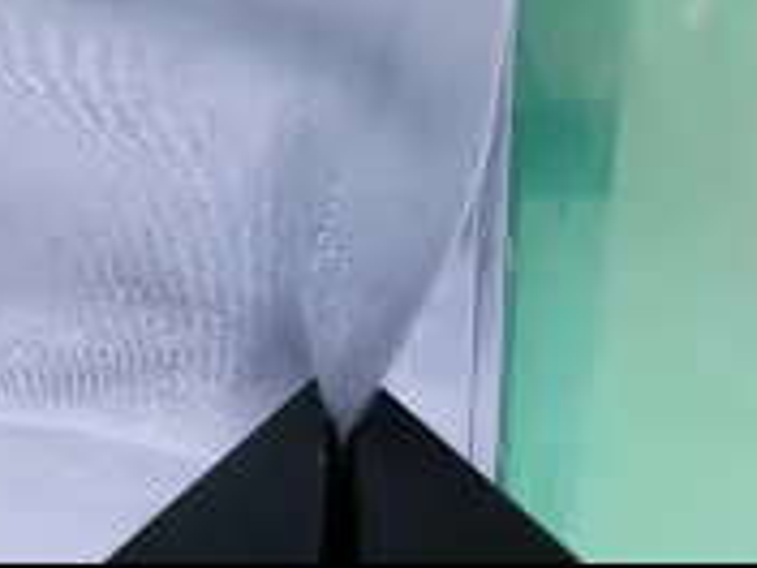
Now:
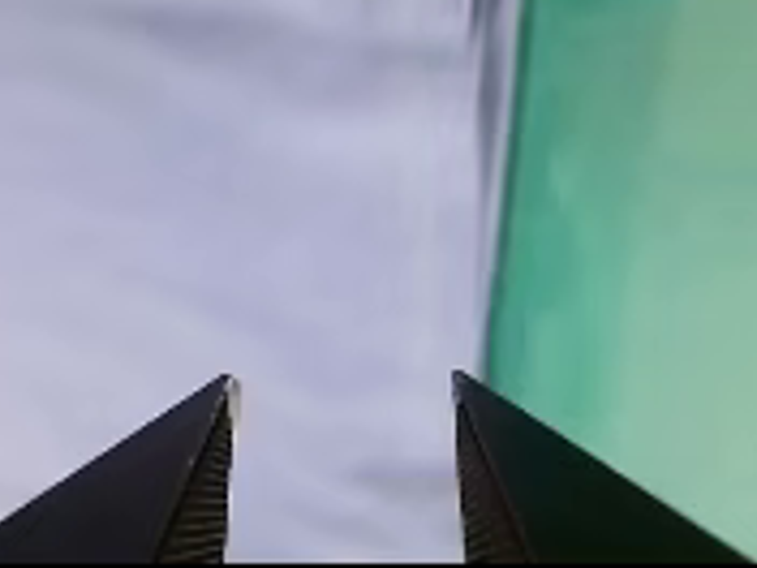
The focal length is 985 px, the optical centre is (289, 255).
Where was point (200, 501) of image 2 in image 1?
on the gripper
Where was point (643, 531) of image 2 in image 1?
on the gripper
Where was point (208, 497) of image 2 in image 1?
on the gripper
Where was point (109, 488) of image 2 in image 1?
on the gripper
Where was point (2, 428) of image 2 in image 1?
out of view
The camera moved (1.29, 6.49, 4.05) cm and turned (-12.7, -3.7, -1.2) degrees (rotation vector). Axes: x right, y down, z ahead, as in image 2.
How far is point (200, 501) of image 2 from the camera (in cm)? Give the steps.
Same point in image 1: it moves with the camera, so can't triangulate
Depth by eye ~ 13.5 cm
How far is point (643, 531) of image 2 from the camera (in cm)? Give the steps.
Same point in image 1: it moves with the camera, so can't triangulate
Depth by eye ~ 11.3 cm
